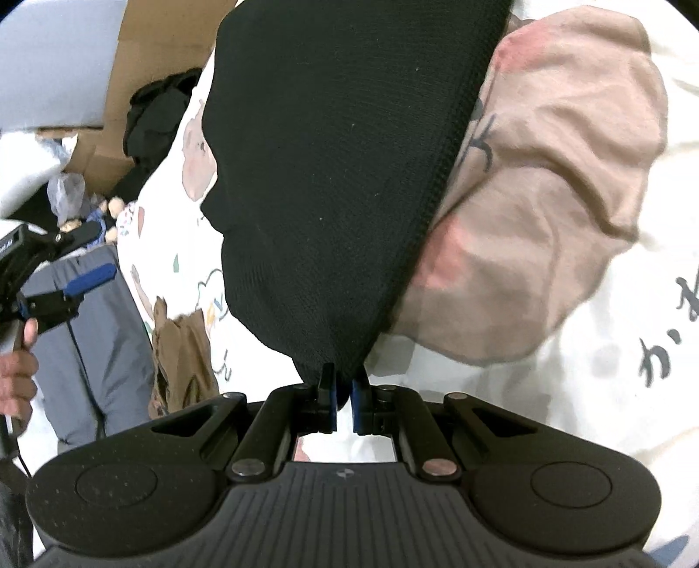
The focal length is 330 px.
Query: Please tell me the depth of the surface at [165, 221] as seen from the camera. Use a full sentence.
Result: The distance from the camera to the surface at [165, 221] is 59.1 centimetres.
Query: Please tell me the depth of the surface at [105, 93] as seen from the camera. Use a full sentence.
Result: The distance from the camera to the surface at [105, 93] is 49.9 centimetres.
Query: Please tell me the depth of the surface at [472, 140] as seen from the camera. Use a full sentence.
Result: The distance from the camera to the surface at [472, 140] is 10.6 centimetres.
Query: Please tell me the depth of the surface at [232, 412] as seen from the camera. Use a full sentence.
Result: The distance from the camera to the surface at [232, 412] is 7.9 centimetres.
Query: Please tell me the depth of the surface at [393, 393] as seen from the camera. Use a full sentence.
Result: The distance from the camera to the surface at [393, 393] is 9.9 centimetres.
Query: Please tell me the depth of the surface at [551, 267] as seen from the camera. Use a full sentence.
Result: The distance from the camera to the surface at [551, 267] is 9.7 centimetres.
